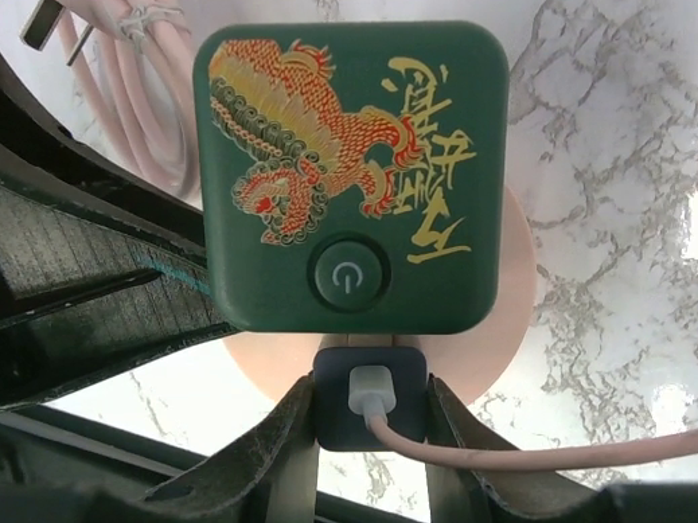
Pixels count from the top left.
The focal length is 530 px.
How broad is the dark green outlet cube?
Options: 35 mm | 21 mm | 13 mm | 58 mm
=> 58 mm
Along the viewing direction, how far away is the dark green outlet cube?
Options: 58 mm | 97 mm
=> 97 mm
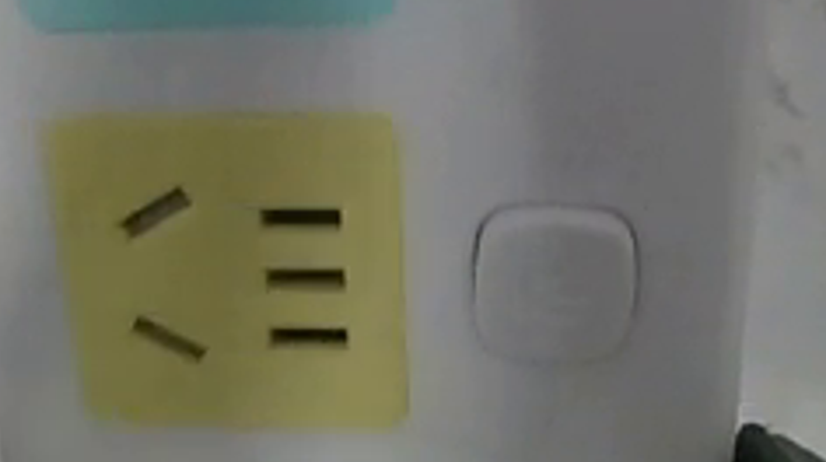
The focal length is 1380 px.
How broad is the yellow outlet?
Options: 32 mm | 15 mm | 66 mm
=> 32 mm
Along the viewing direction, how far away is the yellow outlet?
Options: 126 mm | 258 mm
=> 126 mm
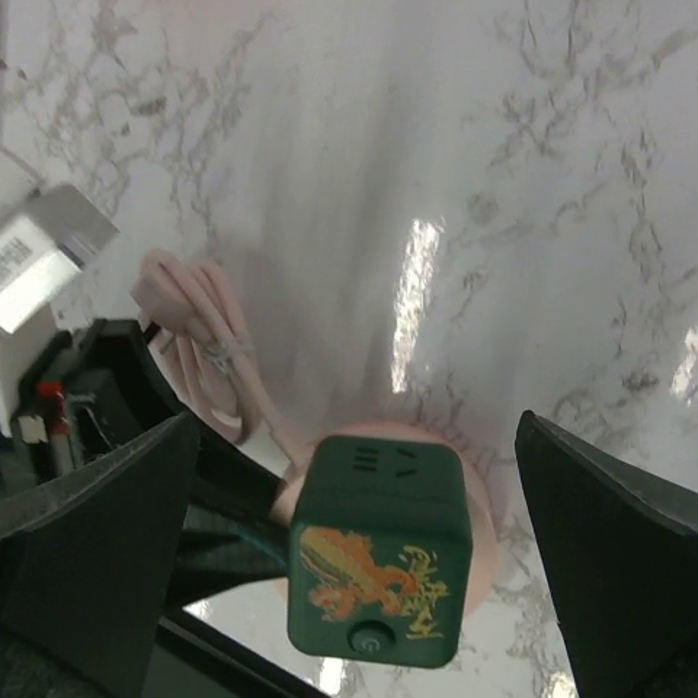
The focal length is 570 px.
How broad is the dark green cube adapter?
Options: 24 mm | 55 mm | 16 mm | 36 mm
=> 55 mm
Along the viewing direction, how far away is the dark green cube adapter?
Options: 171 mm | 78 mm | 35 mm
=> 171 mm
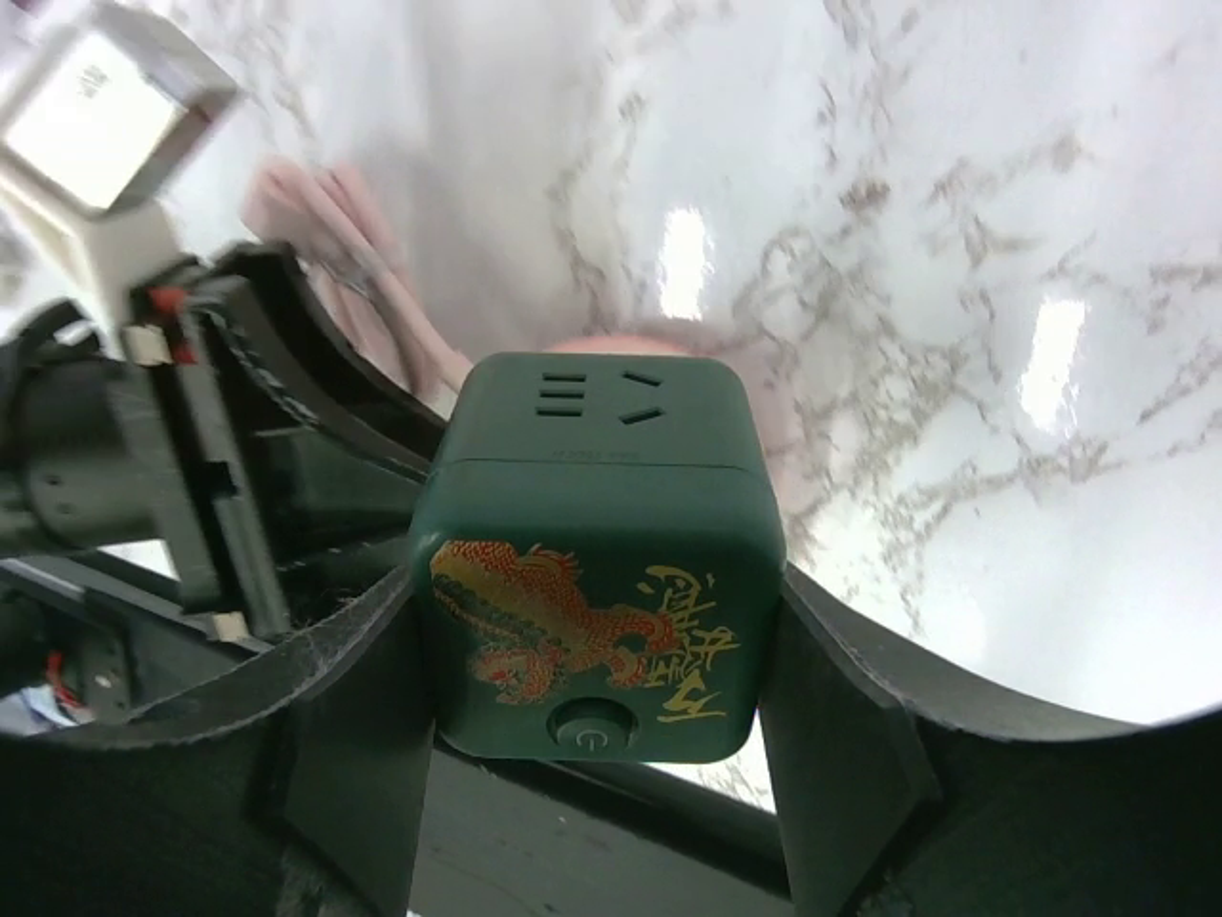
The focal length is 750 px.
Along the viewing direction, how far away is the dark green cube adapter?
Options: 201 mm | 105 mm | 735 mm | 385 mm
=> 105 mm
